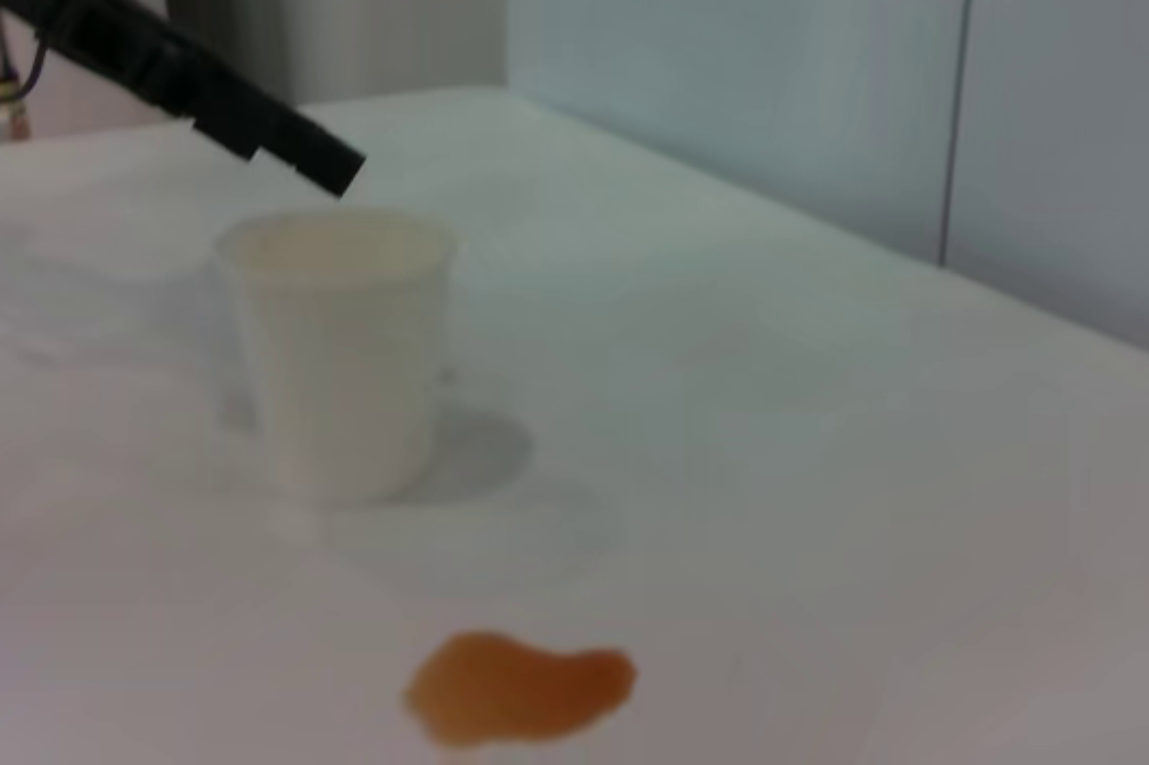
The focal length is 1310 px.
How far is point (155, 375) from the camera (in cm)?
50.8
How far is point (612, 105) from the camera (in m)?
0.87
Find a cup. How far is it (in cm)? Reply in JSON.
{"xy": [337, 354], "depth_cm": 39.6}
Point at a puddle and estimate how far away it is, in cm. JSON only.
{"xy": [517, 688], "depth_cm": 34.2}
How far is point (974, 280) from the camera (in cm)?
64.4
